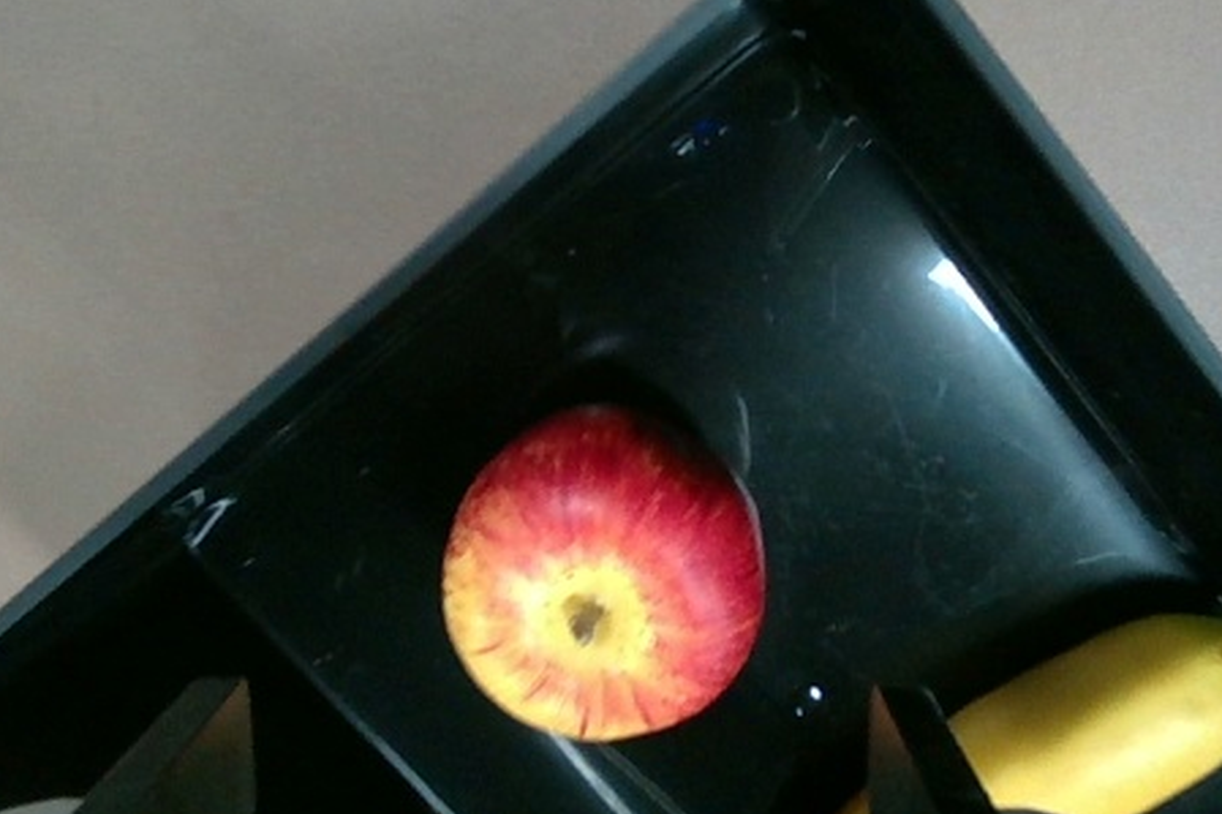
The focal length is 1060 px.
Could you tell me whether the apple would fit into a gap 1 inch wide?
Answer:
No.
Depth-wise, the apple or the banana at column 1092, row 739: which comes first?
Answer:
The apple.
How distant is the banana at column 1092, row 739 from the apple at column 602, row 564? Roughly is fine. Don't use digits.
Answer:
Five inches.
